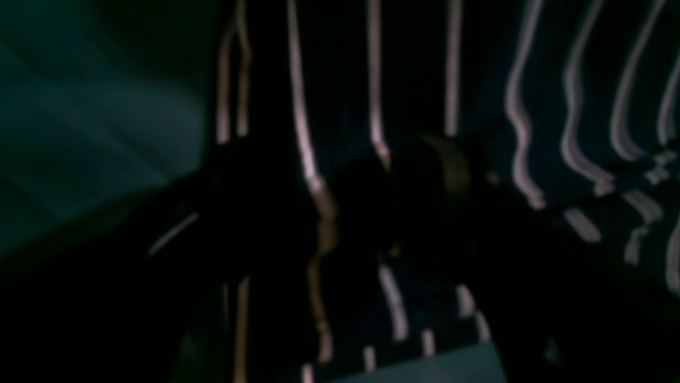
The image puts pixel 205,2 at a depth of one hundred twenty-eight millimetres.
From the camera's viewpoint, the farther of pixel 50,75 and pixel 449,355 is pixel 449,355.
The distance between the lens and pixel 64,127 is one hundred twenty-three millimetres.
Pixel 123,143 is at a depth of one hundred twenty-seven millimetres.
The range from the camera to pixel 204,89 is one hundred thirty-one millimetres.
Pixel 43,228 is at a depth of one hundred twenty-four millimetres.
